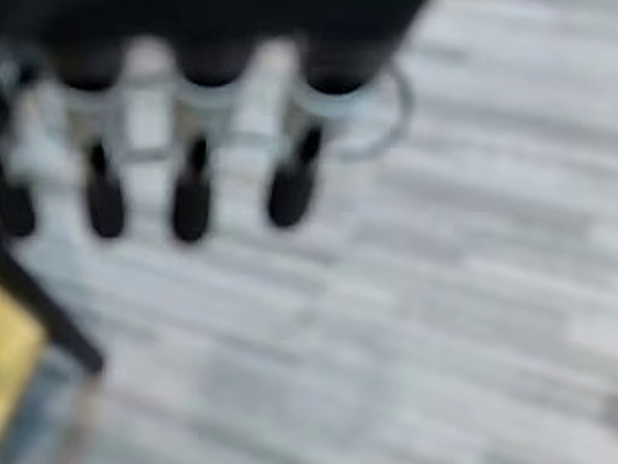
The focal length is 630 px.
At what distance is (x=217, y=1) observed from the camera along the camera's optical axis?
0.087 meters

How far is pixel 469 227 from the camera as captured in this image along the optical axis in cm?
70.8

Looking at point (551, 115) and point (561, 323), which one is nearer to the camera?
point (561, 323)

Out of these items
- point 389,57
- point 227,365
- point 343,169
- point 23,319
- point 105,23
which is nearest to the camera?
point 105,23

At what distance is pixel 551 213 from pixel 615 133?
116 mm

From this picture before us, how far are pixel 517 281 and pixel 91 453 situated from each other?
1.475ft

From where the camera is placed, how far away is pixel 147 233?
2.292ft

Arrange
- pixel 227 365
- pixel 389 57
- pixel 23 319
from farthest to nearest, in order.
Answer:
pixel 227 365 → pixel 23 319 → pixel 389 57

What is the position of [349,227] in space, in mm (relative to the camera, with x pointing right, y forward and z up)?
(40, 709, 4)

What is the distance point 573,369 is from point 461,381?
9.6cm

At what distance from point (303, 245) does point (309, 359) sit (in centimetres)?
13.0

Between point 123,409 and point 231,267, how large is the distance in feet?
0.628

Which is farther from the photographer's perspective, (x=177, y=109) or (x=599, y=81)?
(x=599, y=81)

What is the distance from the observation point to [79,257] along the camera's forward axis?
2.242ft

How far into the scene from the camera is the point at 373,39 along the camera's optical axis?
0.101m

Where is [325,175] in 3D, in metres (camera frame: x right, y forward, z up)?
(0.015, 0.744, 0.061)

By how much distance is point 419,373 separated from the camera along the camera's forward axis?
62.4 centimetres

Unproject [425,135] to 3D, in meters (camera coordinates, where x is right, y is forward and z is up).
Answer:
(0.121, 0.770, 0.102)

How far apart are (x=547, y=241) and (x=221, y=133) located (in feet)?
1.971

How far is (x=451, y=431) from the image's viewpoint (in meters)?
0.595

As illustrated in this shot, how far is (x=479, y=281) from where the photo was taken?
0.676 metres

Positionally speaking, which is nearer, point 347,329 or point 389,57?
point 389,57

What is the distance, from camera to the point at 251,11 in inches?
3.52
